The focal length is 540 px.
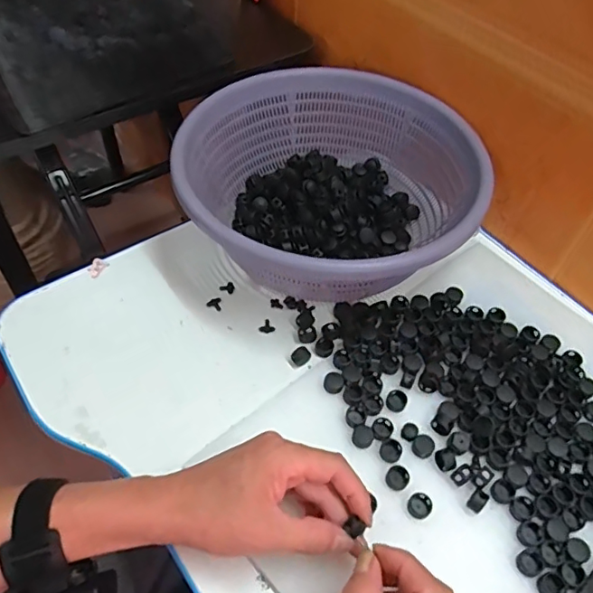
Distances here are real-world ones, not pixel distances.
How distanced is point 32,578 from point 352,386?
0.872 ft

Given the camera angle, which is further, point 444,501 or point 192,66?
point 192,66

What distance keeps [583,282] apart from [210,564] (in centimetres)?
42.6

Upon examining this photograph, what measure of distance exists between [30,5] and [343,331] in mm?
510

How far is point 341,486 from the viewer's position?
0.36m

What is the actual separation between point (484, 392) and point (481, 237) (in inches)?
8.15

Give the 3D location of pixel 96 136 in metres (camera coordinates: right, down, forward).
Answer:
(-0.592, -0.472, 1.599)

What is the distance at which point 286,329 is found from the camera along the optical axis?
0.51 metres

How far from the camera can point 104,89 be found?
553mm

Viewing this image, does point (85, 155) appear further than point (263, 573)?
Yes

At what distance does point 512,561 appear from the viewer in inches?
15.20

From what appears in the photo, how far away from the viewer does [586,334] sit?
50.3 centimetres

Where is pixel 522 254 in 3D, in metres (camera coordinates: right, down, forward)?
(0.243, -0.045, 0.582)

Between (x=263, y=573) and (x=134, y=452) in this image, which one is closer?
(x=263, y=573)

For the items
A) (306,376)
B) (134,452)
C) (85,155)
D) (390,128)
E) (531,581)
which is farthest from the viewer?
(85,155)

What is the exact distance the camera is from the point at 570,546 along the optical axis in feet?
1.27

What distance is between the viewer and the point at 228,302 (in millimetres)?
535

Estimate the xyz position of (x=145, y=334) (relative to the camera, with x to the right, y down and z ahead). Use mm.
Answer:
(-142, 36, 508)

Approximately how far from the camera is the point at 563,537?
0.39 meters

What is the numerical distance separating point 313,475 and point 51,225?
2.479 feet

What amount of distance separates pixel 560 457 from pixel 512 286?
17.8cm

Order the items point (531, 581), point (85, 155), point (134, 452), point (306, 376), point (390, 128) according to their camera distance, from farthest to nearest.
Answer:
1. point (85, 155)
2. point (390, 128)
3. point (306, 376)
4. point (134, 452)
5. point (531, 581)

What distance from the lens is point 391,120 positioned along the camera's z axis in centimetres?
60.4
